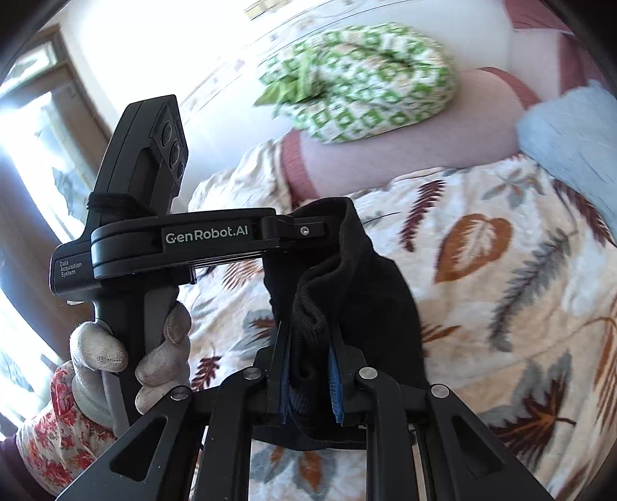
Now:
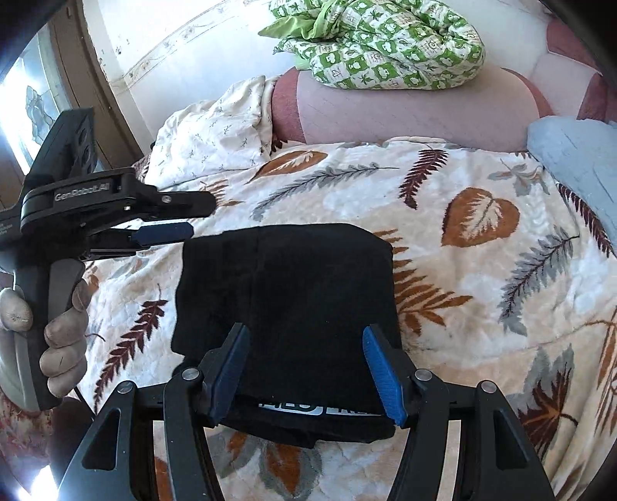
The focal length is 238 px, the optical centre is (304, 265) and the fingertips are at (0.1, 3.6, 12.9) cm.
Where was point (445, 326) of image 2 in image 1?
[430, 358]
